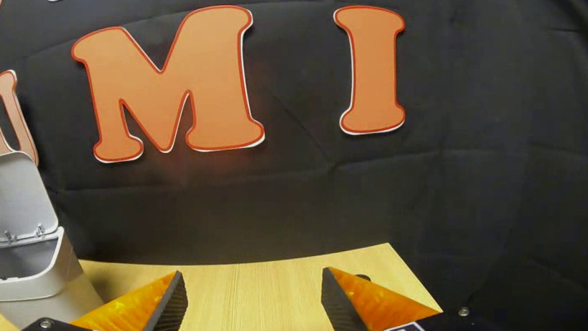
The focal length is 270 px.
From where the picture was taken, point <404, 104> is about 55.4 cm away.
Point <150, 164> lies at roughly 47.2 cm from the camera.
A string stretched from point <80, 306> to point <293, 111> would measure 56.8 cm.
